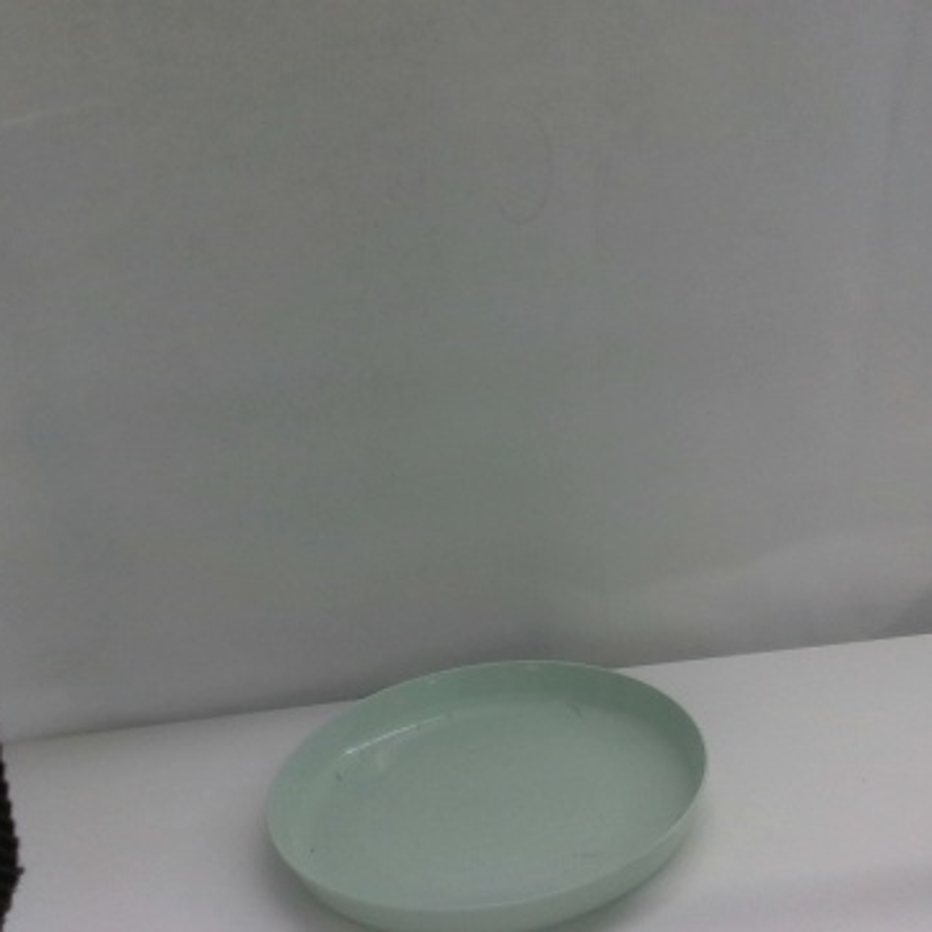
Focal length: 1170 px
Seen from the wrist camera, the green bowl at (493, 793) sits off the gripper axis vertically, at 235 millimeters down.
Ignoring sideways offset, the green bowl at (493, 793) is ahead of the fingertips along the gripper's axis by 330 millimeters.
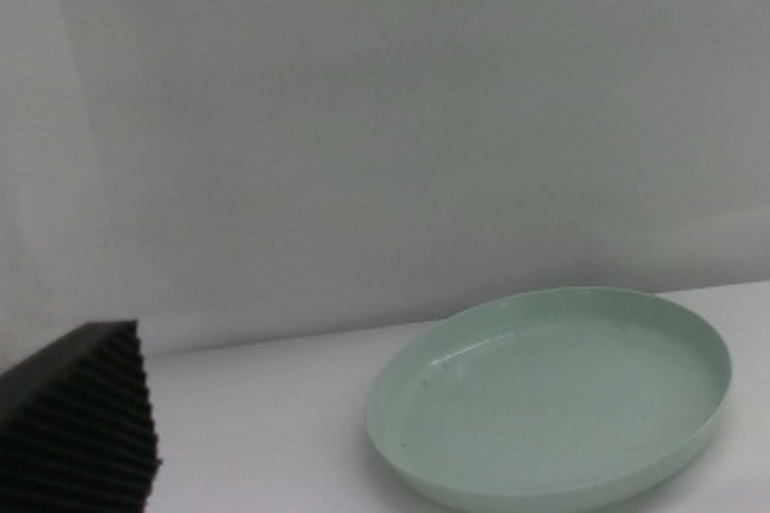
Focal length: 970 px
Seen from the wrist camera, the green bowl at (553, 393) sits off the gripper axis vertically, at 236 millimeters down.
Ignoring sideways offset, the green bowl at (553, 393) is ahead of the fingertips along the gripper's axis by 335 millimeters.
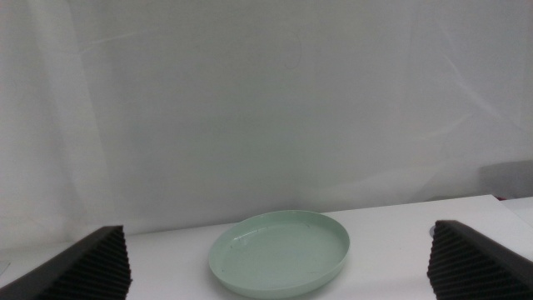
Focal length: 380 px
Seen from the wrist camera, the green bowl at (279, 254) sits off the gripper axis vertically, at 232 millimeters down.
Ignoring sideways offset, the green bowl at (279, 254) is ahead of the fingertips along the gripper's axis by 328 millimeters.
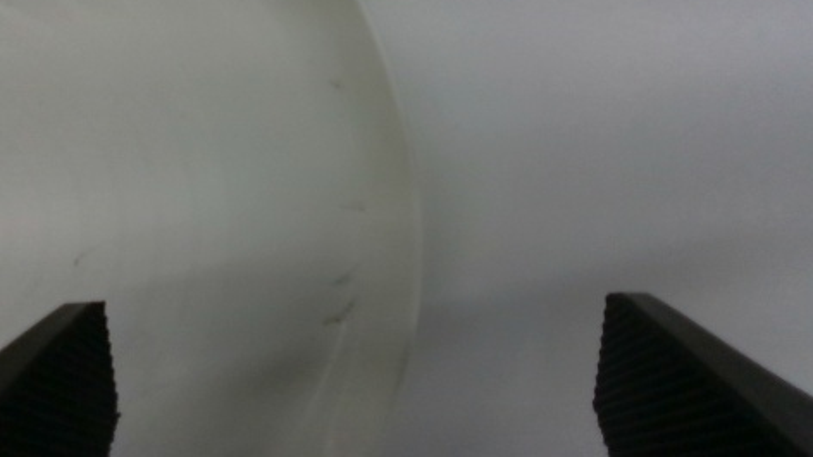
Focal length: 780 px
Seen from the wrist camera, the off-white bowl at (38, 147) sits off the gripper axis vertically, at 22 millimeters up.
Ignoring sideways offset, the off-white bowl at (38, 147) is ahead of the fingertips along the gripper's axis by 34 millimeters.
